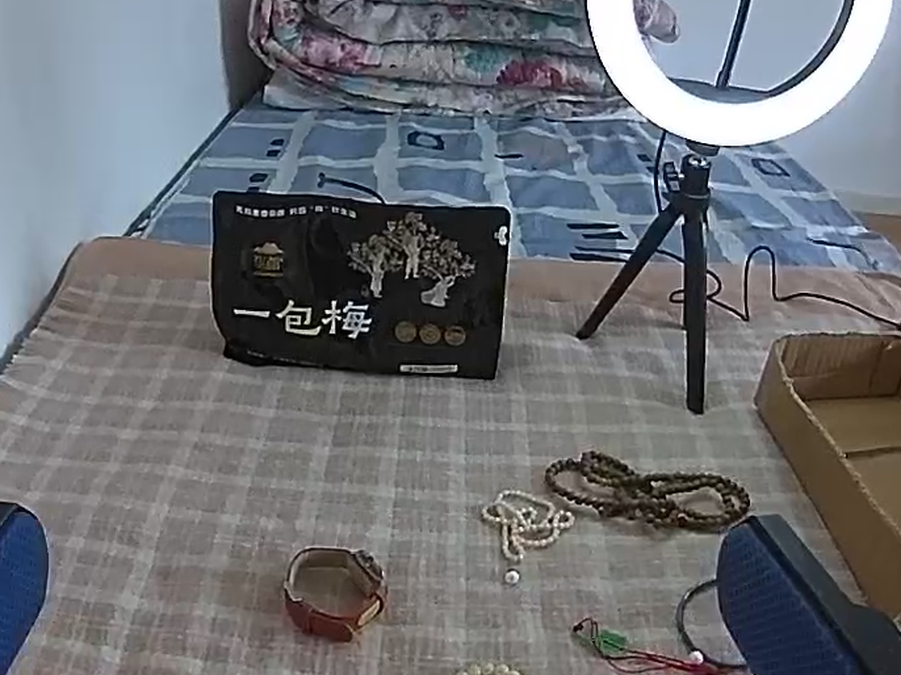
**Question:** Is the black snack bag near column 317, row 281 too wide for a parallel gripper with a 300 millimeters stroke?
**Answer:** Nope.

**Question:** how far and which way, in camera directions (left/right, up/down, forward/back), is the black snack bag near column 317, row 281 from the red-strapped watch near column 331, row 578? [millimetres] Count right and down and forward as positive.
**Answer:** -19, -180, 177

